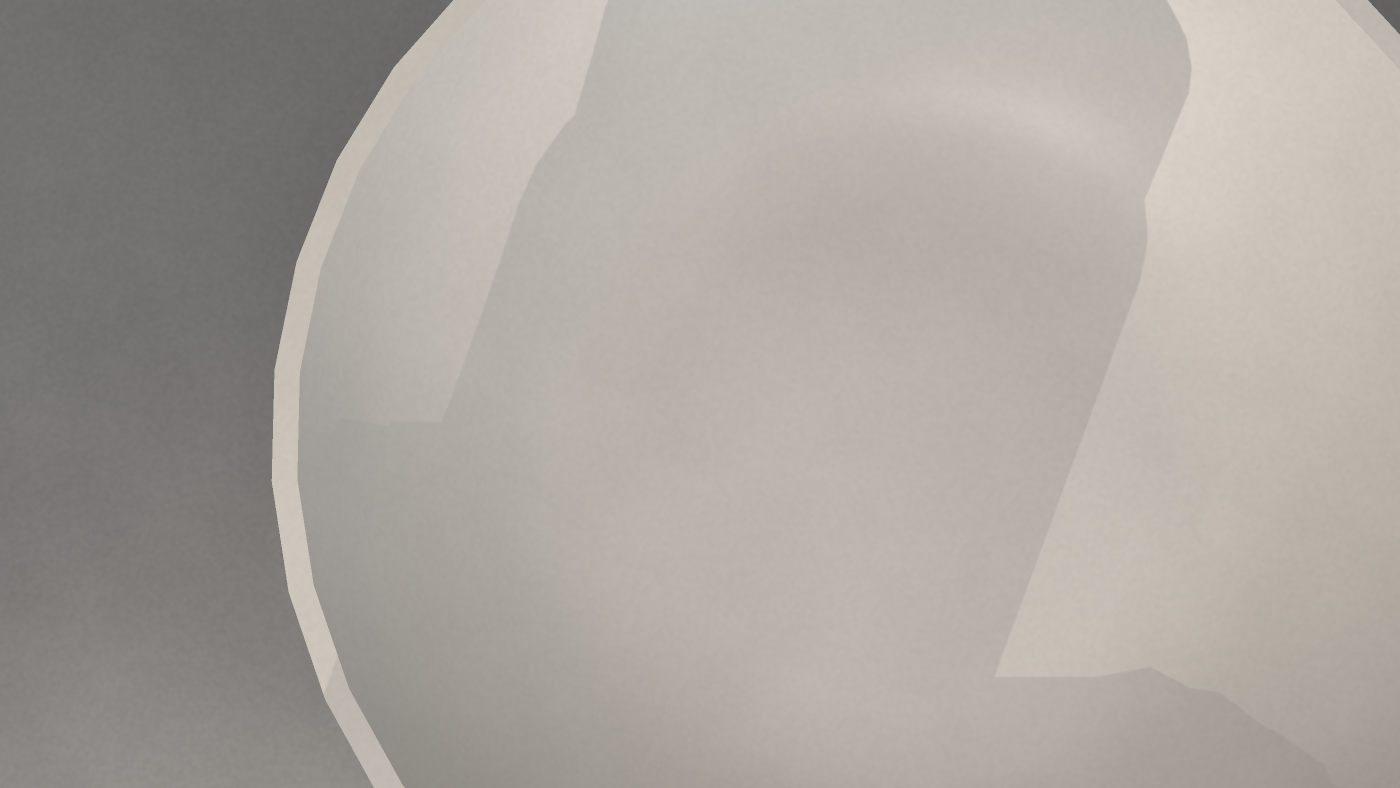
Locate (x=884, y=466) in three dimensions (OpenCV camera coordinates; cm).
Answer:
(2.3, 0.9, 32.4)

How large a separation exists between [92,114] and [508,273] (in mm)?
62

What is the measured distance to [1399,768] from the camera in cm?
29.8

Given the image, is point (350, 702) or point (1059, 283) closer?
point (350, 702)

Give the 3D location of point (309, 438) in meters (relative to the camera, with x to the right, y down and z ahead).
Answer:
(-0.046, 0.005, 0.301)

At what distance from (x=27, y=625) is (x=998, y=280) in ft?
0.431

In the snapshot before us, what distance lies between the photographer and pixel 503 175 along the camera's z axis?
12.57 inches

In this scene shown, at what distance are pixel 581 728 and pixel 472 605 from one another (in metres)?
0.020

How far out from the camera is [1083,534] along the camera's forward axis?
32.3 centimetres

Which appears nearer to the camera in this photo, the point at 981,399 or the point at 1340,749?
the point at 1340,749

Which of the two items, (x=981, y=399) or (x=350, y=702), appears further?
(x=981, y=399)

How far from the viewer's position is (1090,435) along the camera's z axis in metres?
0.325

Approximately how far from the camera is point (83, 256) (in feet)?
1.092

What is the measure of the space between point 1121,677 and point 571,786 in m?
0.070

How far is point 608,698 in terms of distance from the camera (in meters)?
0.316

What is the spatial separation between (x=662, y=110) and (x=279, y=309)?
56 mm

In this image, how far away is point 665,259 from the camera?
329mm

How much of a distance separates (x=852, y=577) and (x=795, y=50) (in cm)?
6.8

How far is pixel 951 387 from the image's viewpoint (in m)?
0.326

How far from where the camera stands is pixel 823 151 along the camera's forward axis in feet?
1.086

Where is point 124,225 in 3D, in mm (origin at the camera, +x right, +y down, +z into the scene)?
(-75, -22, 334)
